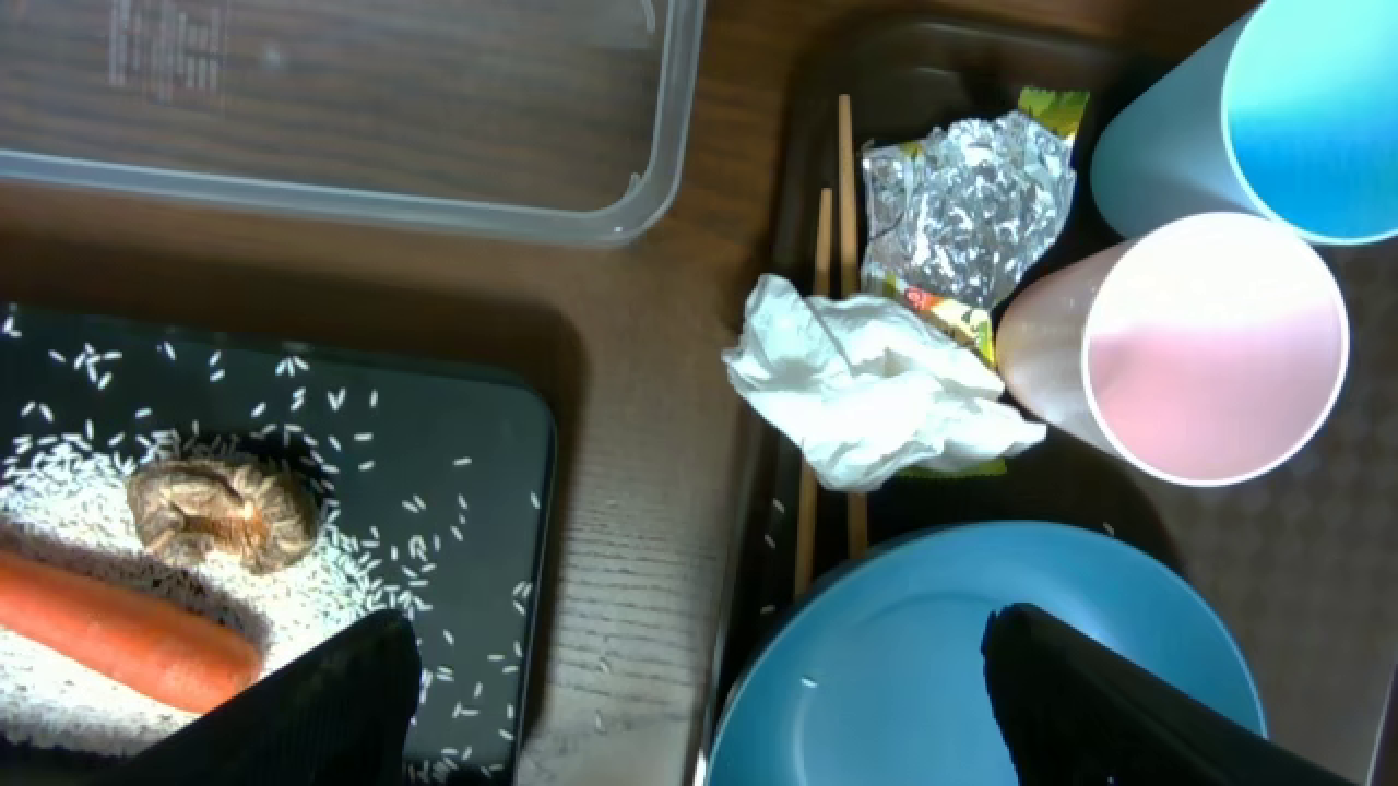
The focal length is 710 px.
Q1. To centre the light blue cup at [1259, 134] in the photo, should the camera be panned left or right?
[1] right
[2] left
A1. 1

Q2. Say the light blue cup at [1259, 134] is blown leftward. Does it drift toward the middle or the edge of the image?
[1] the edge
[2] the middle
A2. 2

